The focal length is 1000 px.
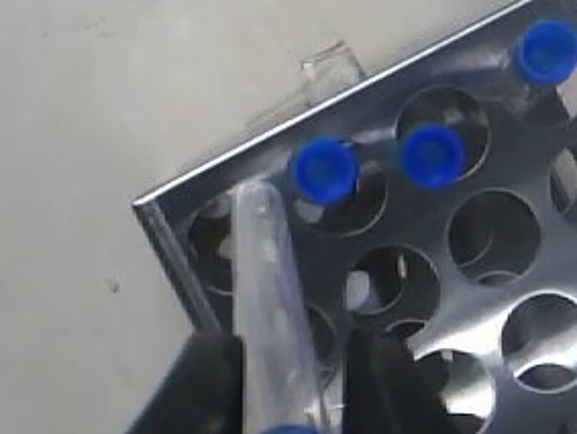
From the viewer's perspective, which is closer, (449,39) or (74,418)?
(449,39)

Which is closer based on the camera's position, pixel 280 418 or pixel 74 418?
pixel 280 418

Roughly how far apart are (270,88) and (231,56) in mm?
15

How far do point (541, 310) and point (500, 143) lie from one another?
0.04 metres

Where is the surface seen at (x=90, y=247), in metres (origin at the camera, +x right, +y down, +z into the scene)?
(-0.058, 0.009, 0.298)

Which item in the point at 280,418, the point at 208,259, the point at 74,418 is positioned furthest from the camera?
the point at 74,418

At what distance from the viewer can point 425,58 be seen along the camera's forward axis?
218mm

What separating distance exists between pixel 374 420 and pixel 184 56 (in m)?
0.22

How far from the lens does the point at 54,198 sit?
29.7 centimetres

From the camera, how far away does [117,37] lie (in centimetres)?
29.7

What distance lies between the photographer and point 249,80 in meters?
0.30

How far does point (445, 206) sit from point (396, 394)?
123 mm

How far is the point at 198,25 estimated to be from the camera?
11.77 inches

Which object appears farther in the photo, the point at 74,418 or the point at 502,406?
the point at 74,418

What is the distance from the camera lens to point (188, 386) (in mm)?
102

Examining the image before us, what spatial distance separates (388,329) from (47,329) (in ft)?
0.39

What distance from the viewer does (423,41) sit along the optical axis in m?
0.31

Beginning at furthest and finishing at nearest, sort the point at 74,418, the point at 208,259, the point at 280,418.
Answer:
the point at 74,418 > the point at 208,259 > the point at 280,418

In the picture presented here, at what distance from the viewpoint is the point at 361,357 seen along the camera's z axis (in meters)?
0.11

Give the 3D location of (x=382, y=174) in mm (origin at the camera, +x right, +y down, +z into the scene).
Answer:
(21, -9, 219)

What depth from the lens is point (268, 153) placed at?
0.22 m

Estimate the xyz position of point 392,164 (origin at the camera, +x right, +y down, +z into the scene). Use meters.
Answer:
(0.023, -0.012, 0.219)
